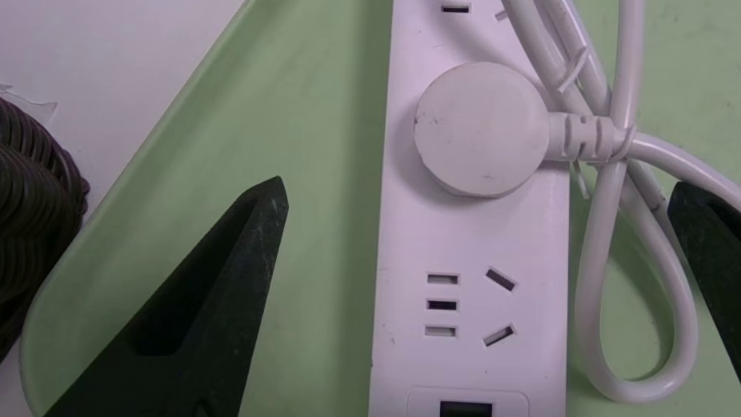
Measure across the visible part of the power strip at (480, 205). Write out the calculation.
Physical span ~ 4.7 cm
Edges: (381, 204), (567, 207)
Span in pixels = sqrt((567 - 381)**2 + (207 - 204)**2) = 186 px
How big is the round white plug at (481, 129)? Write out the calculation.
Physical span ~ 3.1 cm
Edges: (414, 129), (549, 129)
Span in pixels = 549 - 414 = 135 px
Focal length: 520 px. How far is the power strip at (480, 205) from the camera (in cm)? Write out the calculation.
Depth = focal length * physical span / span in pixels = 520 * 4.7 / 186 = 13.1 cm
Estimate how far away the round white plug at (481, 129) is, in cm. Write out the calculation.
Depth = focal length * physical span / span in pixels = 520 * 3.1 / 135 = 11.9 cm
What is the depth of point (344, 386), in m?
0.156
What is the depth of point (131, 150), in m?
0.171
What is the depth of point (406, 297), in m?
0.129
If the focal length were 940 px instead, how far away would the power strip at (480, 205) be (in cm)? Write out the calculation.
Depth = focal length * physical span / span in pixels = 940 * 4.7 / 186 = 23.8 cm
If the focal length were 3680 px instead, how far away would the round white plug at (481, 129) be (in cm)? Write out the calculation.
Depth = focal length * physical span / span in pixels = 3680 * 3.1 / 135 = 84.5 cm
